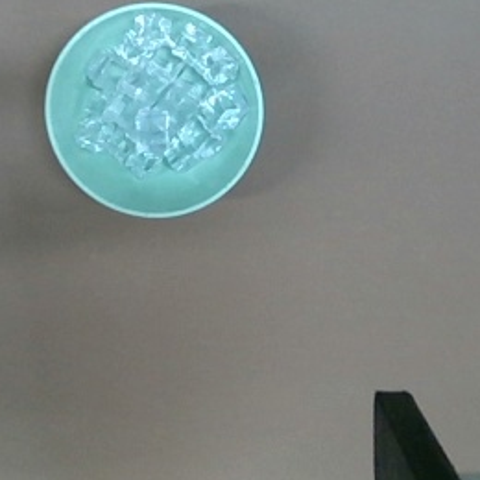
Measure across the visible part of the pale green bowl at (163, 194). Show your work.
Actual size ≈ 13.6 cm
Edge pixels: (45, 110), (263, 110)
Size in the image = 263 - 45 = 218 px
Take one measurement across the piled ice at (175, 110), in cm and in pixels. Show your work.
Actual size ≈ 10.2 cm
Edge pixels: (96, 55), (225, 145)
Size in the image = √((225 - 96)² + (145 - 55)²) = 157 px
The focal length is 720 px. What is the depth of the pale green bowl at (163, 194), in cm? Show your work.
Distance = focal length · actual size / size in the image = 720 · 13.6 / 218 = 44.9 cm
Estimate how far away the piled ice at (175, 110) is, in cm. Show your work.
Distance = focal length · actual size / size in the image = 720 · 10.2 / 157 = 46.8 cm
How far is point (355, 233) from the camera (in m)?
0.51
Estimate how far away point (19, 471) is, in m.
0.56
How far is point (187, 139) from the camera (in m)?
0.47
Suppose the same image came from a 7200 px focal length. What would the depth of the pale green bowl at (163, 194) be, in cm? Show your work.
Distance = focal length · actual size / size in the image = 7200 · 13.6 / 218 = 449.2 cm
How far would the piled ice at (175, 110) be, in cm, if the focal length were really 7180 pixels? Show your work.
Distance = focal length · actual size / size in the image = 7180 · 10.2 / 157 = 466.5 cm
